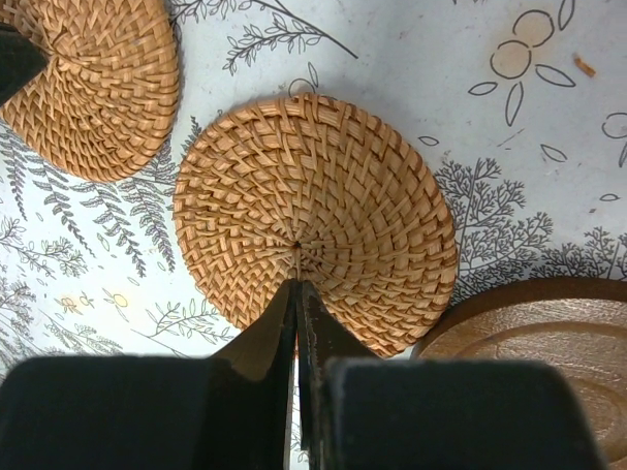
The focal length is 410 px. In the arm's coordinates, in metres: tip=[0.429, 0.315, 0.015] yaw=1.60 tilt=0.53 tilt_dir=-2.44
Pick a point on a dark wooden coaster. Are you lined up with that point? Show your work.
Dark wooden coaster: at (566, 322)
Spot straight below the gripper: (306, 275)
Offset right in the image ~ 0.085 m
Offset up in the image ~ 0.008 m (measured in the arm's xy plane; from this camera angle, the point appears below the landing spot)
Image right, in the arm's axes = (cos(yaw), sin(yaw)) = (cos(1.60), sin(1.60)) = (-0.029, 1.000)
Image up, in the arm's axes = (-sin(yaw), cos(yaw)) = (-1.000, -0.029)
Move = offset right * image right + offset up * image up = 0.085 * (-0.029, 1.000) + 0.008 * (-1.000, -0.029) = (-0.010, 0.085) m
Goal = tip + move = (0.429, 0.315) + (-0.010, 0.085) = (0.419, 0.400) m
Length of the move = sqrt((-0.010)**2 + 0.085**2) = 0.086 m
Lined up (within 0.02 m)? 0.086 >= 0.02, so no
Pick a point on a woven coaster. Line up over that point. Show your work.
Woven coaster: at (304, 188)
Spot straight below the gripper: (306, 275)
Offset right in the image ~ 0.002 m
Offset up in the image ~ 0.038 m
Image right, in the arm's axes = (cos(yaw), sin(yaw)) = (cos(1.60), sin(1.60)) = (-0.029, 1.000)
Image up, in the arm's axes = (-sin(yaw), cos(yaw)) = (-1.000, -0.029)
Move = offset right * image right + offset up * image up = 0.002 * (-0.029, 1.000) + 0.038 * (-1.000, -0.029) = (-0.038, 0.001) m
Goal = tip + move = (0.429, 0.315) + (-0.038, 0.001) = (0.391, 0.316) m
Length of the move = sqrt((-0.038)**2 + 0.001**2) = 0.038 m
Already lined up (within 0.02 m)? 0.038 >= 0.02, so no
